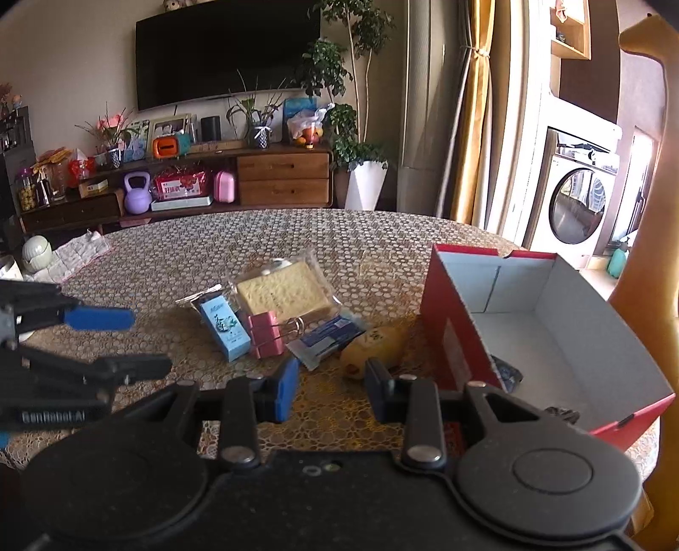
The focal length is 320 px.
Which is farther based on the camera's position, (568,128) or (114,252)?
(568,128)

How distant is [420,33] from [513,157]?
0.779m

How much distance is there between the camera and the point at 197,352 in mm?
359

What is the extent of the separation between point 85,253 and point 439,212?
1.475 metres

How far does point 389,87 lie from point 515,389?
67.68 inches

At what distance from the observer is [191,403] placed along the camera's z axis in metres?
0.079

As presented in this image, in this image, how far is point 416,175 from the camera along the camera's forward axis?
157.7 cm

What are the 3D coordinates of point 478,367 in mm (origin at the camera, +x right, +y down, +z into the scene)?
(112, 60, 221)

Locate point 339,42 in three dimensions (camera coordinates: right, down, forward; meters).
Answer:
(0.035, -1.366, 1.353)

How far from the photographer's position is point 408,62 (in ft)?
4.235

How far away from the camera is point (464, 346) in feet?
0.837

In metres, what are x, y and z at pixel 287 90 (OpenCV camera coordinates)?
(-0.265, -1.144, 1.552)

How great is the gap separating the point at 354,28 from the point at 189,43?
0.983 m

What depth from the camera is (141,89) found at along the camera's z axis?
1447 mm

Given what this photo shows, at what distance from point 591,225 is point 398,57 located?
59.28 inches

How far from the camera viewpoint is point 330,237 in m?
0.625

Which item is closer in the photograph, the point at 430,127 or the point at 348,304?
the point at 348,304

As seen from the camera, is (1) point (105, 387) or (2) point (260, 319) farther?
(2) point (260, 319)

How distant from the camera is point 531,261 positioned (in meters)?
0.365

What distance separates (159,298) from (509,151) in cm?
153.7

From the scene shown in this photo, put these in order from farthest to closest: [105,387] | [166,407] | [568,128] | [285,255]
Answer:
[568,128] → [285,255] → [105,387] → [166,407]

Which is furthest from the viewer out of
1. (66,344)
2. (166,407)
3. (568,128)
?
(568,128)

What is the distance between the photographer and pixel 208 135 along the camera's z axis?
1.674 meters
